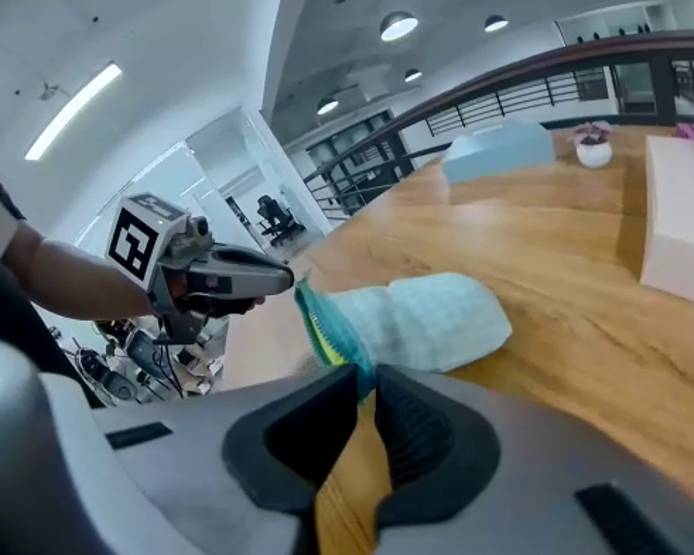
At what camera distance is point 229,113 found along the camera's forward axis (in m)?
2.190

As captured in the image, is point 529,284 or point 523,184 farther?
point 523,184

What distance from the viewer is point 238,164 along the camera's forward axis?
4206mm

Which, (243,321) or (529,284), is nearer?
(529,284)

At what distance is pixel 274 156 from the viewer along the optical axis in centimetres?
254.6

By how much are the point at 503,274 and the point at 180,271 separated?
32.7 cm

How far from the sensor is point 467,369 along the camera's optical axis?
0.148 m

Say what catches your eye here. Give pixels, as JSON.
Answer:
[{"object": "pouch", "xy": [428, 319]}]

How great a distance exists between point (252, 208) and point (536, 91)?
24.389 feet

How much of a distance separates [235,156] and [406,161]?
4546 mm

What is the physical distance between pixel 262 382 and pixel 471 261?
31.5 cm

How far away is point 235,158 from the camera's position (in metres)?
4.131

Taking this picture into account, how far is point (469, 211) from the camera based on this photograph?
1.018ft

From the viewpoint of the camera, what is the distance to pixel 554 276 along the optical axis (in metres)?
0.149

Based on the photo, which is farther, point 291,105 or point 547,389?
point 291,105

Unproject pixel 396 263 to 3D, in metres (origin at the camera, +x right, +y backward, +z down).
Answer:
(0.075, -0.318, -0.021)

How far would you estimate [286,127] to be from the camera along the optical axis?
4271 mm

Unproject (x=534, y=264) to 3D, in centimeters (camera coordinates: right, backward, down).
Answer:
(19.1, -17.1, -1.0)
